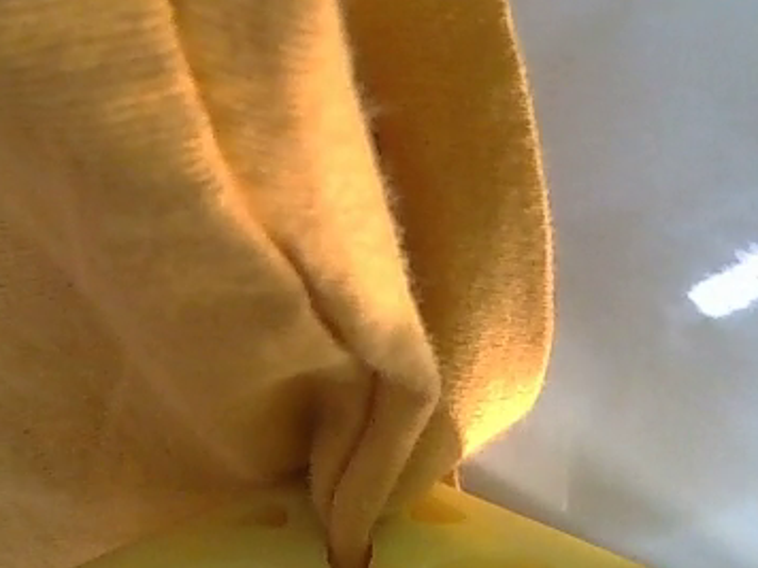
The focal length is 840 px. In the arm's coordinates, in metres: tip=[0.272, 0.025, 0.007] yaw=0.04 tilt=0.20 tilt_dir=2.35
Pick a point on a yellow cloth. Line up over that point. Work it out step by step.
Yellow cloth: at (43, 252)
Where the gripper would land: (344, 514)
Offset right in the picture ~ -0.030 m
Offset up in the picture ~ 0.031 m
Picture right, in the arm's axes = (cos(yaw), sin(yaw)) = (cos(0.04), sin(0.04)) = (0.999, 0.040)
Picture up, in the arm's axes = (-sin(yaw), cos(yaw)) = (-0.040, 0.999)
Move = offset right * picture right + offset up * picture up = -0.030 * (0.999, 0.040) + 0.031 * (-0.040, 0.999) = (-0.031, 0.030) m
Goal = tip + move = (0.272, 0.025) + (-0.031, 0.030) = (0.241, 0.055) m
Length of the move = sqrt((-0.031)**2 + 0.030**2) = 0.043 m
Lined up to begin with (within 0.02 m)? 0.043 >= 0.02, so no
